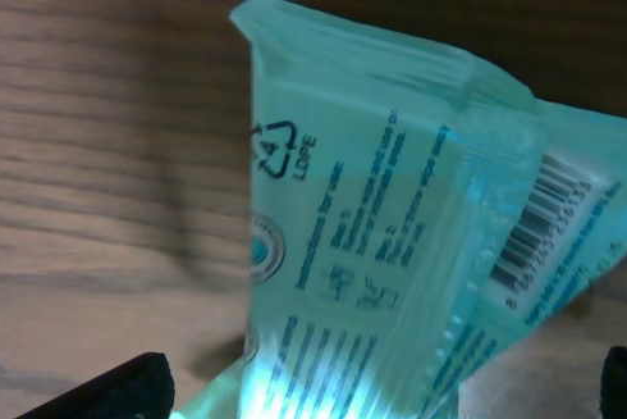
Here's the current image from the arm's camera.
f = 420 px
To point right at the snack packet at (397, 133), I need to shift 0.6 cm to the right and 5.7 cm up.
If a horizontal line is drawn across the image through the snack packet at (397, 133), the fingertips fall below it.
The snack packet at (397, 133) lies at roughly 6.5 cm from the camera.
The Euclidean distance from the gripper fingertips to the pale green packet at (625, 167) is 6.8 cm.
